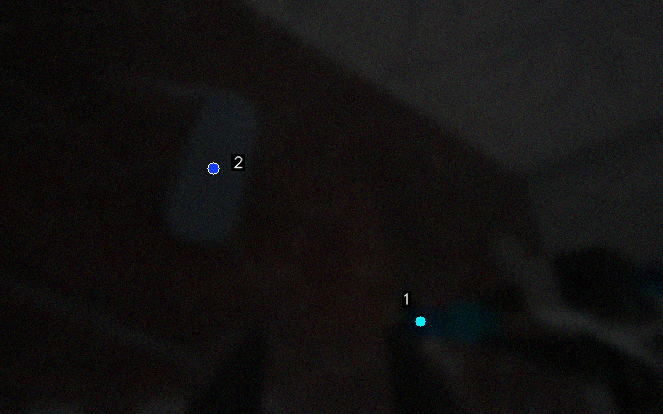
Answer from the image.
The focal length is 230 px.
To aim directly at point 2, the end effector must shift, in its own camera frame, up.
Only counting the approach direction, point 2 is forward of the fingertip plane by 0.152 metres.
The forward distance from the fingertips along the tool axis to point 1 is 0.125 metres.
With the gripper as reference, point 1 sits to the right.
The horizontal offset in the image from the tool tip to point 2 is 0.108 metres left.
